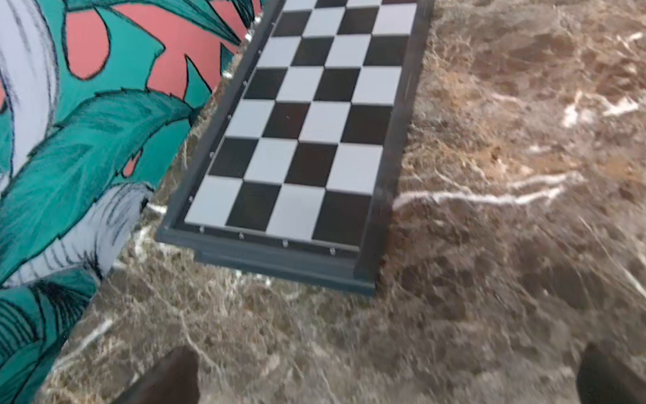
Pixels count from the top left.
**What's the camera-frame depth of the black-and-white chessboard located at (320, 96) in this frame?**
about 24.7 cm

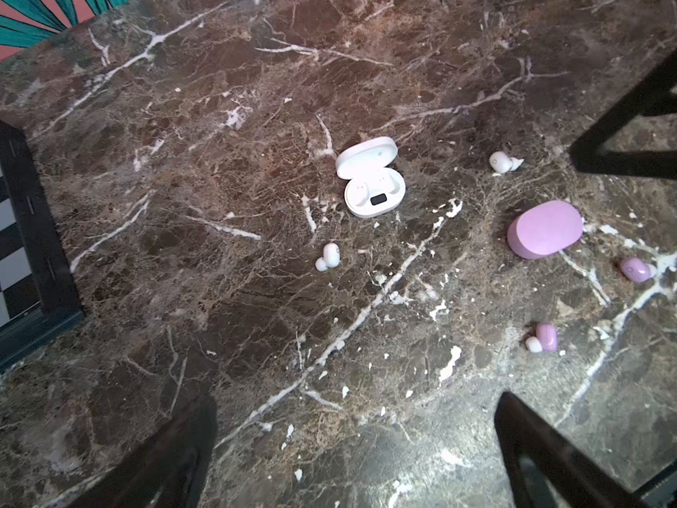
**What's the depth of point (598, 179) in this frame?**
about 27.0 cm

